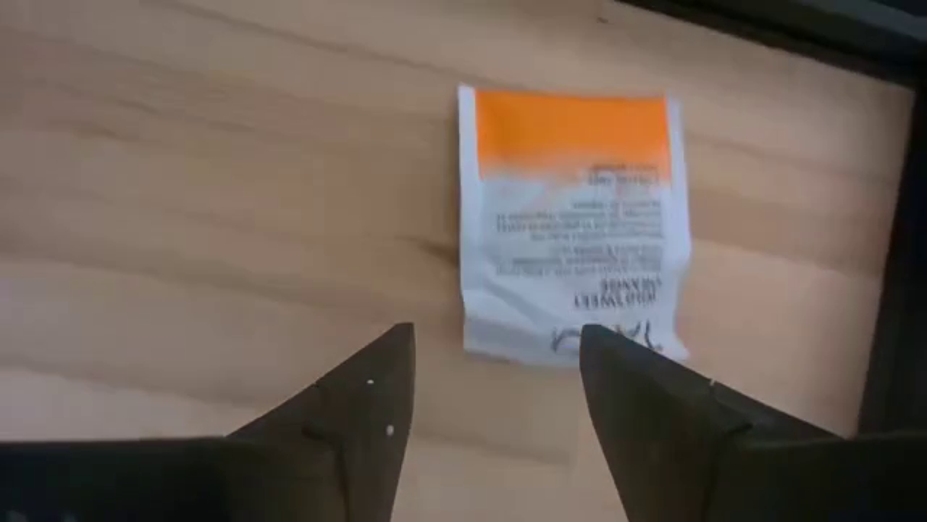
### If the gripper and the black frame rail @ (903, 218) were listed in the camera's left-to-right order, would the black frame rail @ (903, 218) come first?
No

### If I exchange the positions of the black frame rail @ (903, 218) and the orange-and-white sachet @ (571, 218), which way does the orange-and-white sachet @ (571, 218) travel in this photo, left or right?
Right

